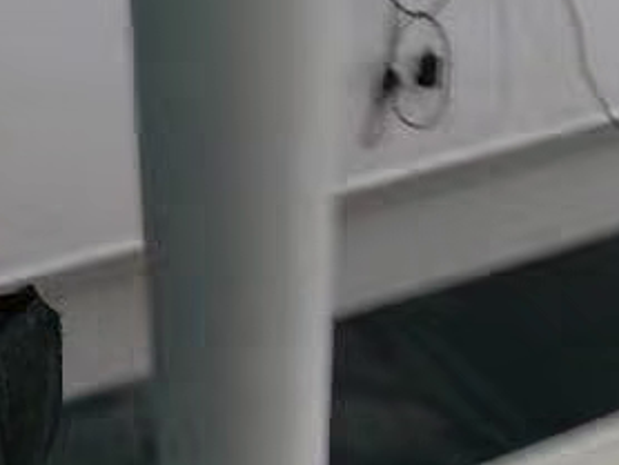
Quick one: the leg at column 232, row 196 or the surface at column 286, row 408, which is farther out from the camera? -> surface at column 286, row 408
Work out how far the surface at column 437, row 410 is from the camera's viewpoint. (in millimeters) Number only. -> 352
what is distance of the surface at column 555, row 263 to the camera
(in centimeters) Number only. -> 44.6
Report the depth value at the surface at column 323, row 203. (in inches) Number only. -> 6.9
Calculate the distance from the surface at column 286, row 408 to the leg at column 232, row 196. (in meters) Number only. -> 0.053
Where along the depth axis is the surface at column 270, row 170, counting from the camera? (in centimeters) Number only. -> 16.0
